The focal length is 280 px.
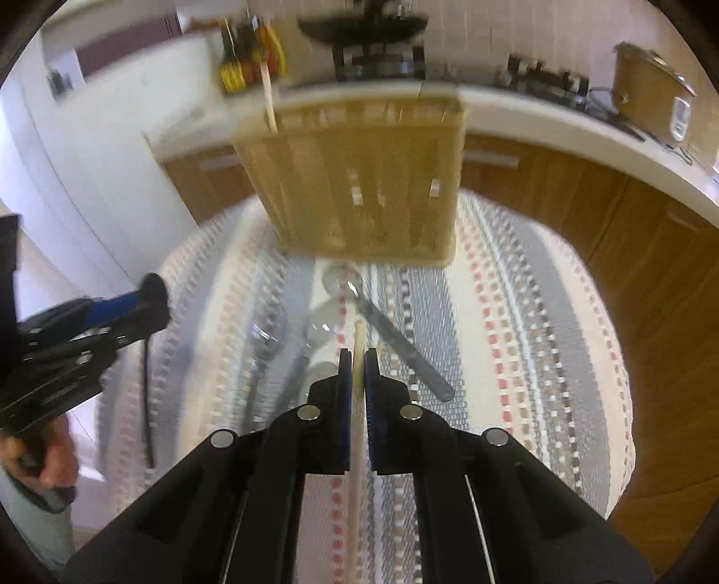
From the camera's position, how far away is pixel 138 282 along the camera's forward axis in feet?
1.691

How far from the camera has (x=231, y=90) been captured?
1.916ft

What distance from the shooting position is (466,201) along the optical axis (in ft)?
0.967

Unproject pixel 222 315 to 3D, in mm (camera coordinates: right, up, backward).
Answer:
(-137, -23, -257)

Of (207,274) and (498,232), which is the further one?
(207,274)

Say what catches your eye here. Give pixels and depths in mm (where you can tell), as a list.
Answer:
- pale wooden chopstick (357,404)
- knife (405,355): 203 mm

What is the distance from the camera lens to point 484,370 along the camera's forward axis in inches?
7.21

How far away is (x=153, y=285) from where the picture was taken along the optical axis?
0.135 metres

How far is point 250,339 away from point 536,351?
9.56 inches

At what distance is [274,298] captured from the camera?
0.843ft

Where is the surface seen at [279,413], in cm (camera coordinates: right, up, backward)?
(-5.9, -9.1, -18.9)

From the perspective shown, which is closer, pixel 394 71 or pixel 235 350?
pixel 235 350

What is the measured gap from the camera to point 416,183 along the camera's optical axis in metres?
0.191

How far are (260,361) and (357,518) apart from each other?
147 millimetres

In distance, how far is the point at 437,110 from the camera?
191 mm

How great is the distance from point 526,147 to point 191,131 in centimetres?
61.7

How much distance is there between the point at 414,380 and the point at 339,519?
0.375 feet

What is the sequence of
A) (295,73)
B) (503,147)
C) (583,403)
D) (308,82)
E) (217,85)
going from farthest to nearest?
1. (295,73)
2. (217,85)
3. (308,82)
4. (503,147)
5. (583,403)
